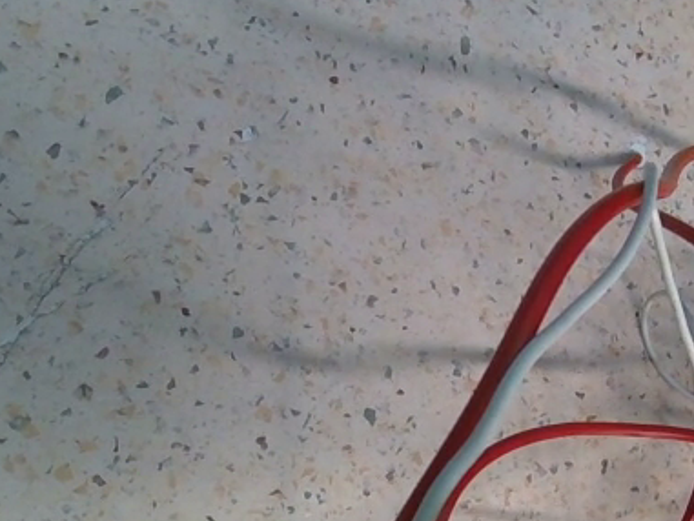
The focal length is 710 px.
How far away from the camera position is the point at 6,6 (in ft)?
0.54

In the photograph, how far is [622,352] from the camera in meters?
0.20

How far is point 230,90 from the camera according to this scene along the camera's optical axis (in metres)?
0.18

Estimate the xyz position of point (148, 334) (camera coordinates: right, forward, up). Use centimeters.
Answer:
(-4.5, 16.1, -1.7)

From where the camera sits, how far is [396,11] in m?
0.20

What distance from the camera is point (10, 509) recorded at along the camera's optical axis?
145 millimetres

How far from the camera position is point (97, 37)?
169 millimetres

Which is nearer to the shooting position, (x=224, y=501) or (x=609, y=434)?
(x=224, y=501)

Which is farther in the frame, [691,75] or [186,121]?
[691,75]

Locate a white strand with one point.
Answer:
[556, 323]

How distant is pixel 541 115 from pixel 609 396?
0.08 metres

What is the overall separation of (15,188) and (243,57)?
0.06 m

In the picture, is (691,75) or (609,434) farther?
(691,75)

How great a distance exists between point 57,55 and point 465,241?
0.11 m

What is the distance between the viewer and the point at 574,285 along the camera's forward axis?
20.0 centimetres

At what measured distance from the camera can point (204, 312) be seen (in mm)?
165

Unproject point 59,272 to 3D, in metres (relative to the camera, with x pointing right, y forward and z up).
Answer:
(-0.063, 0.157, -0.003)

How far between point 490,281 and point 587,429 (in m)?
0.05
